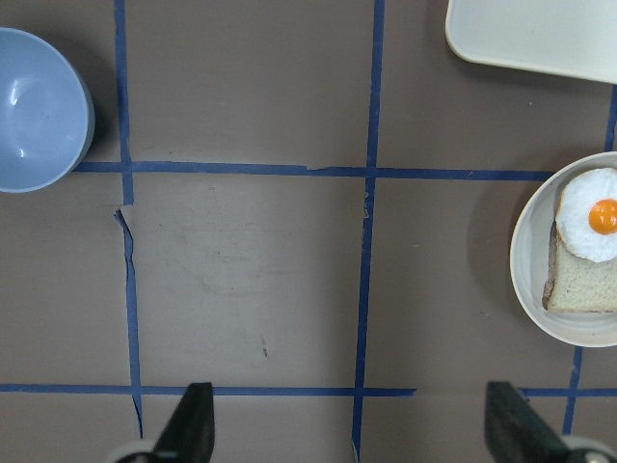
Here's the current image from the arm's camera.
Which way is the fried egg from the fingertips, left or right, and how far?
Roughly 25.2cm to the right for the fried egg.
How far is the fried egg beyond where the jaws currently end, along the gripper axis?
That'd be 28.2cm.
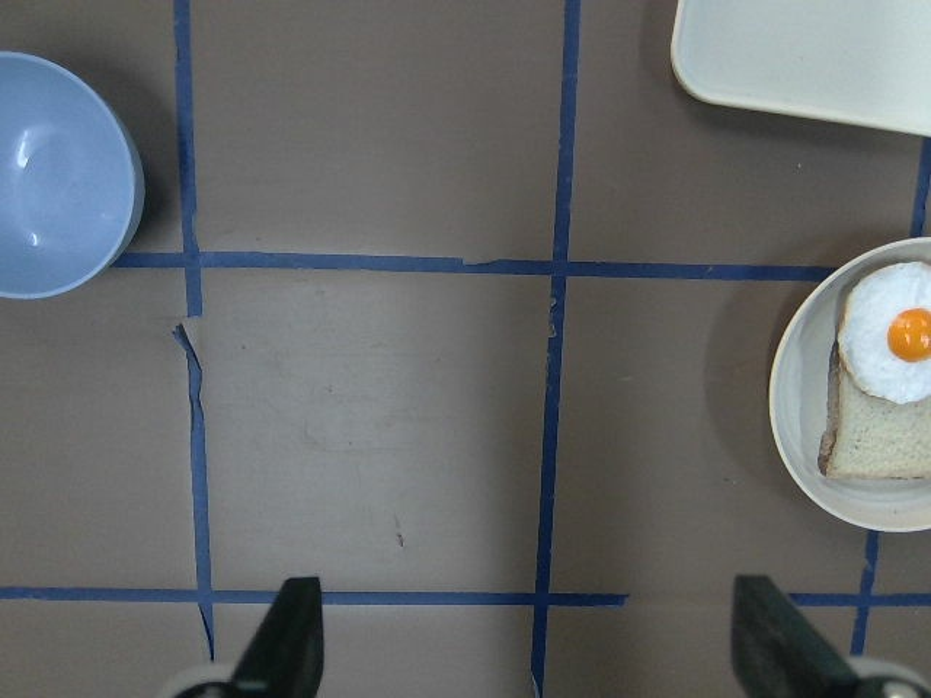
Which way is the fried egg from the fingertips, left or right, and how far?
Roughly 25.3cm to the right for the fried egg.
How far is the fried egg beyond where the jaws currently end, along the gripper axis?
That'd be 28.2cm.
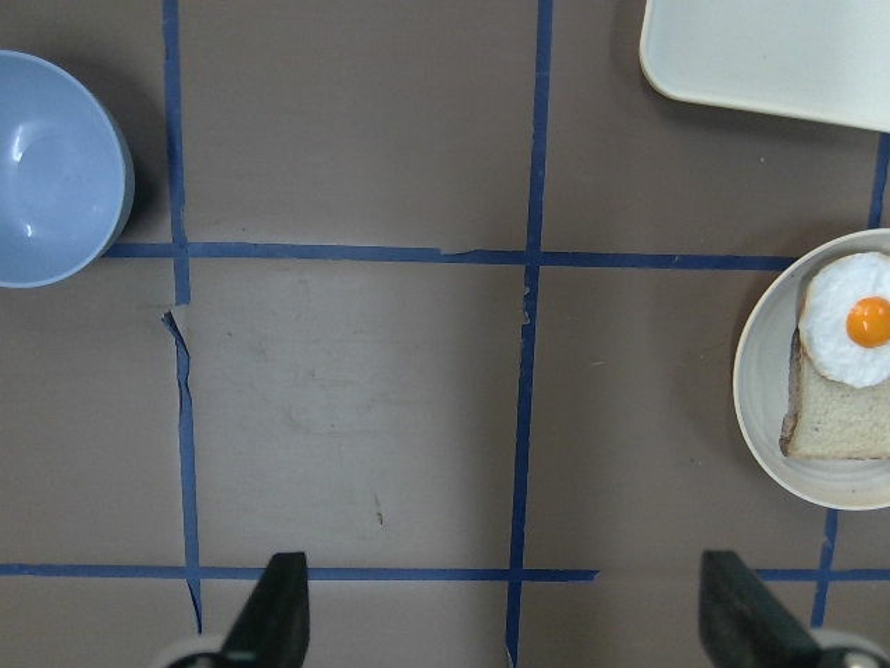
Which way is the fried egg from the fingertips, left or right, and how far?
Roughly 25.3cm to the right for the fried egg.
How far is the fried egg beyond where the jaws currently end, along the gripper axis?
That'd be 28.2cm.
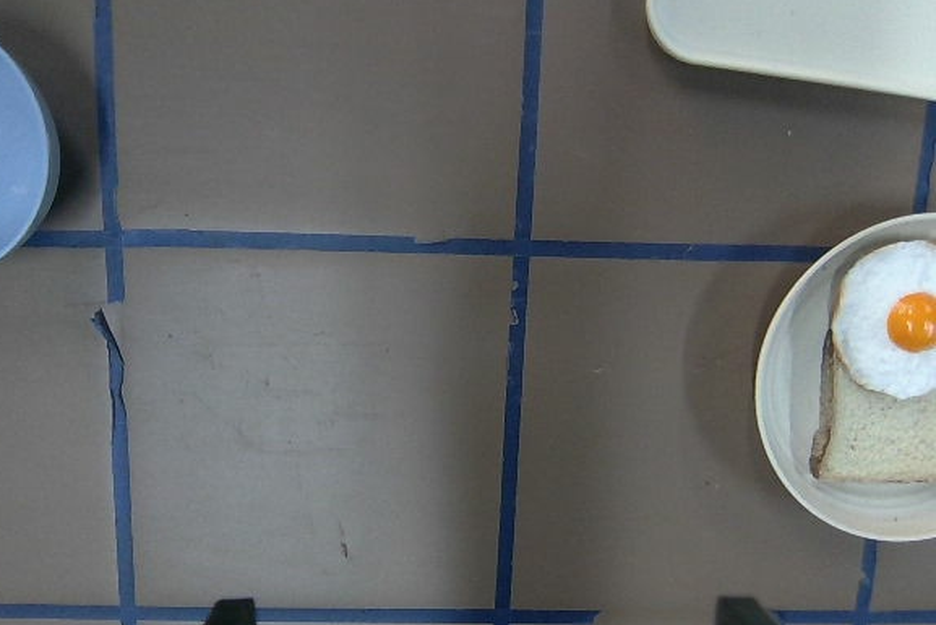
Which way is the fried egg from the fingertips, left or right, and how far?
Roughly 25.3cm to the right for the fried egg.
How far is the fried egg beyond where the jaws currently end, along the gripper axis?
That'd be 28.3cm.
